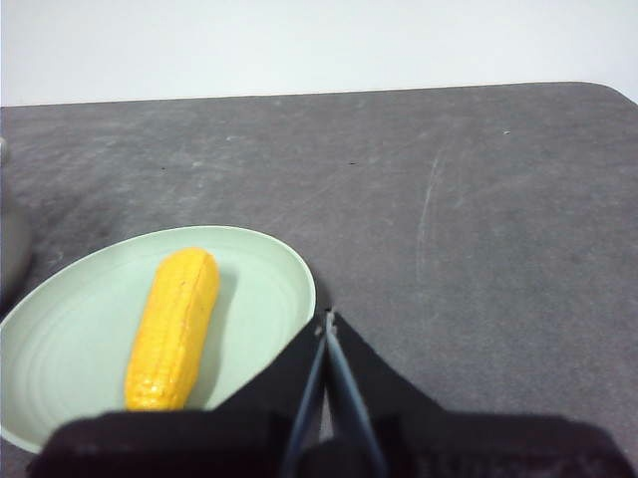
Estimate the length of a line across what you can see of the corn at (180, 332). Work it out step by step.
Real size ≈ 3.8 cm
Endpoints: (141, 322), (205, 339)
Size in pixels = √((205 - 141)² + (339 - 322)²) = 66 px
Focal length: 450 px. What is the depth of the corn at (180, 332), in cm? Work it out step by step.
Depth = focal length · real size / size in pixels = 450 · 3.8 / 66 = 25.9 cm
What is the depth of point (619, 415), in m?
0.23
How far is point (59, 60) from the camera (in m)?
0.76
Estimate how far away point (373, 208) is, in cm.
42.3
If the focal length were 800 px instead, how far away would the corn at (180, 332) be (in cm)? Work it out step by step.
Depth = focal length · real size / size in pixels = 800 · 3.8 / 66 = 46.1 cm
